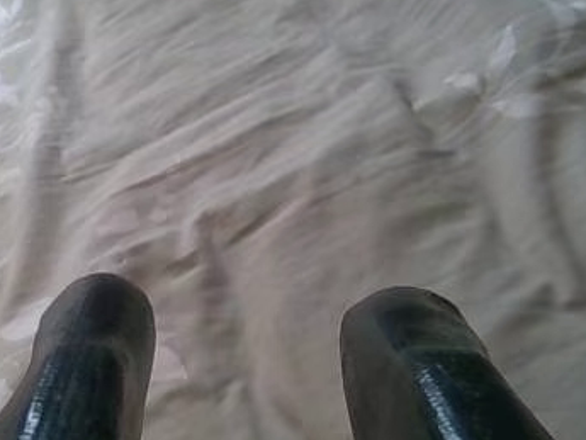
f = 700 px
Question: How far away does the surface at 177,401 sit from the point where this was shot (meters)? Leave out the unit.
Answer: 0.299

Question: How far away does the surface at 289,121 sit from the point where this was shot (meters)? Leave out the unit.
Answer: 0.398

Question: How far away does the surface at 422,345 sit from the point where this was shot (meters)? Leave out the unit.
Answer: 0.080

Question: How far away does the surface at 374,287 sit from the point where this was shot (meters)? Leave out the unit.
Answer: 0.320

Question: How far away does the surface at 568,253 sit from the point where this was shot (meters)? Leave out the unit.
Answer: 0.315

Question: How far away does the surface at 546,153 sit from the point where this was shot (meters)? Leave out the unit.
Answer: 0.349

